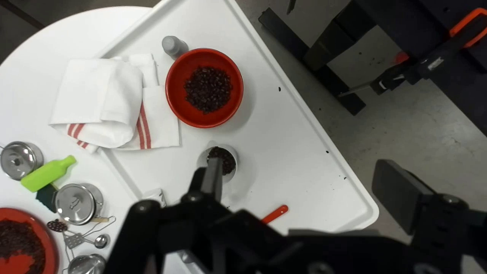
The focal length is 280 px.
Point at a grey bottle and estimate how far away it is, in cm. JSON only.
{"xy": [175, 46], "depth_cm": 58.7}
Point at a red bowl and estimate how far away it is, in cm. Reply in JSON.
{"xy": [175, 88], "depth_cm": 61.4}
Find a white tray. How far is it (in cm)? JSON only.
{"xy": [289, 125], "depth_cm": 61.9}
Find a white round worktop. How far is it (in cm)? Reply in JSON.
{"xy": [36, 72], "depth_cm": 67.6}
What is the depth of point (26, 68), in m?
0.678
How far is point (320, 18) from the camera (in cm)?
135.0
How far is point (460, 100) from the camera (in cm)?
35.1
